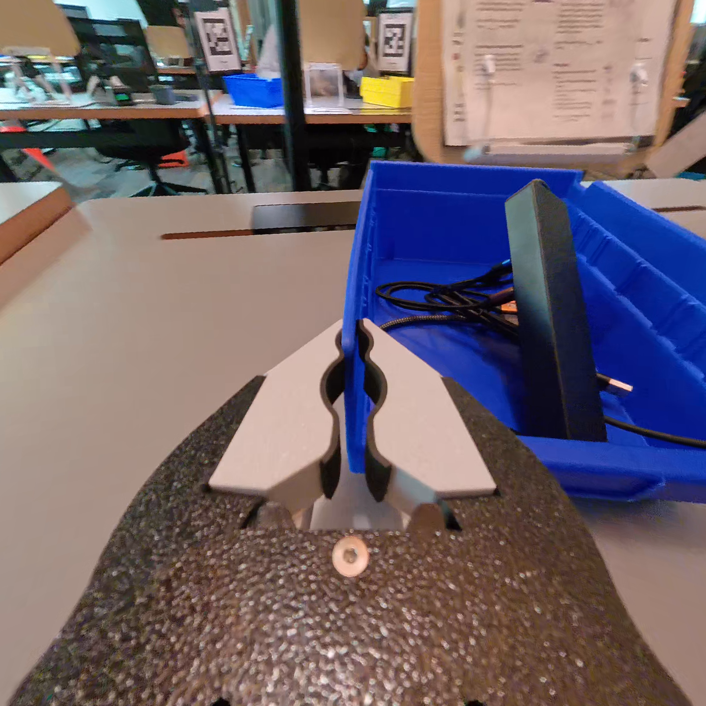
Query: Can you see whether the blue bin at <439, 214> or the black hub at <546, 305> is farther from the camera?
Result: The blue bin.
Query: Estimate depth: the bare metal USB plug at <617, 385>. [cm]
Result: Roughly 19.7 cm.
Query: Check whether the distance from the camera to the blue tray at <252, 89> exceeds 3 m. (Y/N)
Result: N.
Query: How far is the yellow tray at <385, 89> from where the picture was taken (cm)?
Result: Roughly 149.5 cm.
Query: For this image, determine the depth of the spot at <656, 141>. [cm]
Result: Roughly 38.6 cm.
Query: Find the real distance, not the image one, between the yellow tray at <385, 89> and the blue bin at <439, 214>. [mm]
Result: Roughly 1663 mm.
